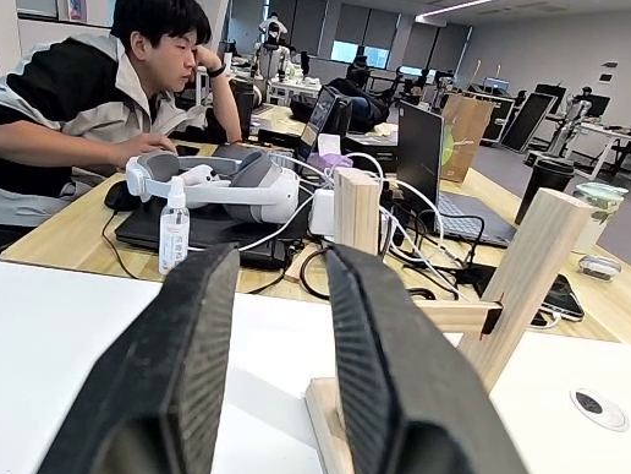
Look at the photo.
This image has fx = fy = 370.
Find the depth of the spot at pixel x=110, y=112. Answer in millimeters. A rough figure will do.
845

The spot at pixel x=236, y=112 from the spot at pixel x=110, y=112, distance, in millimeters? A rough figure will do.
443

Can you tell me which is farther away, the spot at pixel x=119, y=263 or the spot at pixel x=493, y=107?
spot at pixel x=493, y=107

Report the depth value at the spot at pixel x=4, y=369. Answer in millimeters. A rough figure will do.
314

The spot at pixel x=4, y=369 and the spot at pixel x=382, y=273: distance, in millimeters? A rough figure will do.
397

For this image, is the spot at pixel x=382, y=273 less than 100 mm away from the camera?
Yes

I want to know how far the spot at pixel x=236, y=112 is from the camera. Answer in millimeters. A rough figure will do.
1209

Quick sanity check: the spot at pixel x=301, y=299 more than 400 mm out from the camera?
Yes

